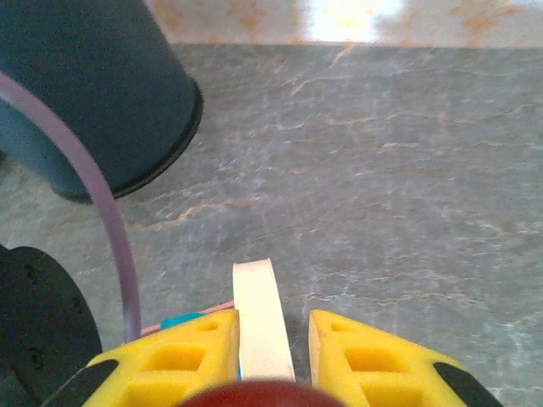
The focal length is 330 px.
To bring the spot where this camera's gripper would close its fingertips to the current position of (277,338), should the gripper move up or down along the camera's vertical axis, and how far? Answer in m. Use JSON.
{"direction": "down", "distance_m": 0.028}

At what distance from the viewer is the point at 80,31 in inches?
10.44

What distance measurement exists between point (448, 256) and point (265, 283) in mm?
170

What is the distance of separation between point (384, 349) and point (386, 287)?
0.205 metres

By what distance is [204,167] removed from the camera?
0.376 meters

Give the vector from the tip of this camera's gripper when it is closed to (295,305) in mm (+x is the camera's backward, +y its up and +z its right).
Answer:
(-179, -51, 17)

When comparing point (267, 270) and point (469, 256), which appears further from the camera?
point (469, 256)

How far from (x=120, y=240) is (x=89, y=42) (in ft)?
0.739

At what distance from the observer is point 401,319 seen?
248 mm

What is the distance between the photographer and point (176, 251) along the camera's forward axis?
0.328 metres

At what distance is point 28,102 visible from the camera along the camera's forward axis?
0.111 meters

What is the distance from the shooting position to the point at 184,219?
1.134ft

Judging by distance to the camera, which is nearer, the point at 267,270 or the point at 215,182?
the point at 267,270

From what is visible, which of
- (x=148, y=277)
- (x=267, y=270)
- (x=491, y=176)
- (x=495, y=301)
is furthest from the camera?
(x=148, y=277)

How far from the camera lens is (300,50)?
1.442 ft

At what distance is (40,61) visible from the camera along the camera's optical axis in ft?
0.834

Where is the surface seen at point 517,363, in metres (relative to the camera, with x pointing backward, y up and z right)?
(-0.217, -0.108, 0.161)

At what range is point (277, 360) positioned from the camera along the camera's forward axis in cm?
14.6

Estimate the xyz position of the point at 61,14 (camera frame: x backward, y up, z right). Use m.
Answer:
(-0.250, 0.142, -0.162)

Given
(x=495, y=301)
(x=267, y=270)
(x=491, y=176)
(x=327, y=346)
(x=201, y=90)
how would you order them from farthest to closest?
1. (x=201, y=90)
2. (x=491, y=176)
3. (x=495, y=301)
4. (x=267, y=270)
5. (x=327, y=346)

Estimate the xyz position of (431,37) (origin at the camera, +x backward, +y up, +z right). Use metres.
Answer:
(-0.381, 0.189, 0.181)

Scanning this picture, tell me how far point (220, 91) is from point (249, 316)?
1.149 ft

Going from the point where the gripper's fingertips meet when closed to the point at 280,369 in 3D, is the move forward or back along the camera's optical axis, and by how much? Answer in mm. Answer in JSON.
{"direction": "forward", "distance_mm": 51}

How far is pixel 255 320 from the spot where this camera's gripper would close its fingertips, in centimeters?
6.6

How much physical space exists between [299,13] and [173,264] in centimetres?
34.5

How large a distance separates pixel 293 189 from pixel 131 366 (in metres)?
0.276

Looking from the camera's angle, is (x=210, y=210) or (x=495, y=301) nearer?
(x=495, y=301)
